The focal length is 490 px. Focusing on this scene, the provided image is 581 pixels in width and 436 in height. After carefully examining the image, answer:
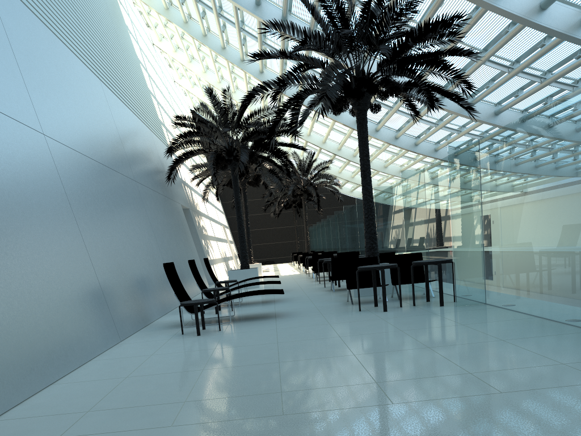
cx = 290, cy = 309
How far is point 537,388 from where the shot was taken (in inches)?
146

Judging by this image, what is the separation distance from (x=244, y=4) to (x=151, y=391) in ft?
50.4

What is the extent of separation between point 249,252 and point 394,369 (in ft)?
60.8

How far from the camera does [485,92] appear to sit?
595 inches

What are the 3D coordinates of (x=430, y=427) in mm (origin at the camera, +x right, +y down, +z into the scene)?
(894, 748, 3148)

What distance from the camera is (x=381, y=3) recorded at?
34.5 ft

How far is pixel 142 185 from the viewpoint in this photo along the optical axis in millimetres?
12962

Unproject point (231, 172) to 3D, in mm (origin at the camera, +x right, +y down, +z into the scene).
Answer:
(-1976, -4635, 16645)

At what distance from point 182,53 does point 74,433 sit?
28450 millimetres

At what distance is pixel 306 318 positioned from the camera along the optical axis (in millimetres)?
8471

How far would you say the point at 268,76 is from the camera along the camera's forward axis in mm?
21895

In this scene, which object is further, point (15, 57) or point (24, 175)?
point (15, 57)

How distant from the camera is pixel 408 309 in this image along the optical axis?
843 centimetres

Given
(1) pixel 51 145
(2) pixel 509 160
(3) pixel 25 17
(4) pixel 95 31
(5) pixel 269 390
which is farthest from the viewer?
(4) pixel 95 31

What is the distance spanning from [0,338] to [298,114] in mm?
7472

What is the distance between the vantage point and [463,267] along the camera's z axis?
26.6 ft

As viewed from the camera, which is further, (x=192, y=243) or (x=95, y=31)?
(x=192, y=243)

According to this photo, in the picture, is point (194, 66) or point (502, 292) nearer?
point (502, 292)

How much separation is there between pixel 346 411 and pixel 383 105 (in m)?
18.4

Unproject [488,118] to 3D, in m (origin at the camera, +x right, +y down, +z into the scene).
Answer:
(6.62, -6.39, 16.55)

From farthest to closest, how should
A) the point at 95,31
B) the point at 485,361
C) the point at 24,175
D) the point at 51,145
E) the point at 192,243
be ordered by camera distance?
the point at 192,243, the point at 95,31, the point at 51,145, the point at 24,175, the point at 485,361

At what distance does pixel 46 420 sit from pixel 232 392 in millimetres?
1519

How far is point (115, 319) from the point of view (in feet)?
25.7
